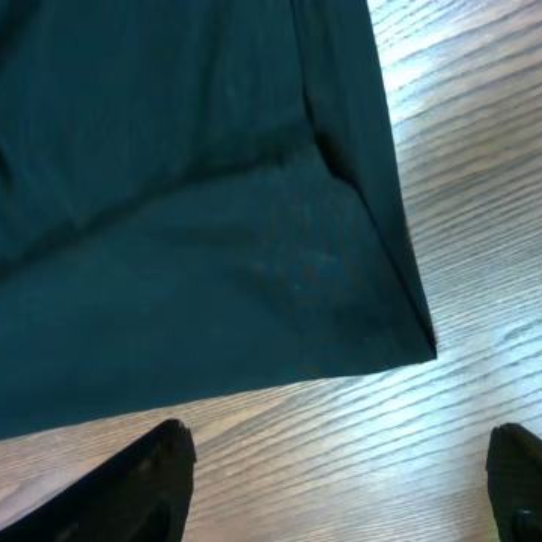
Prompt: Does the cloth located at <137, 255> lie left or right of the jaws?
Response: Left

Prompt: How far away does the cloth located at <137, 255> sit from the point where this was shot?
Response: Roughly 12.0 in

